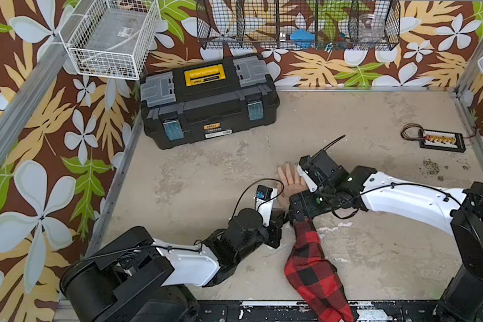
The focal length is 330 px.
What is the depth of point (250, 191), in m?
0.663
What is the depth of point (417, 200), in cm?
53.7
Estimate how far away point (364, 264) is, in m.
0.843
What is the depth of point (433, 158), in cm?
104.5
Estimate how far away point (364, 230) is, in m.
0.898
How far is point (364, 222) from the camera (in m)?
0.919
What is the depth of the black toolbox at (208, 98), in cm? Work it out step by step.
Edges: (201, 61), (215, 135)
Physical size ≈ 24.4 cm
Size in pixels = sqrt((215 - 201)^2 + (135 - 61)^2) = 75 px
Distance = focal length * physical size / size in pixels = 330 * 24.4 / 75 = 107.4 cm
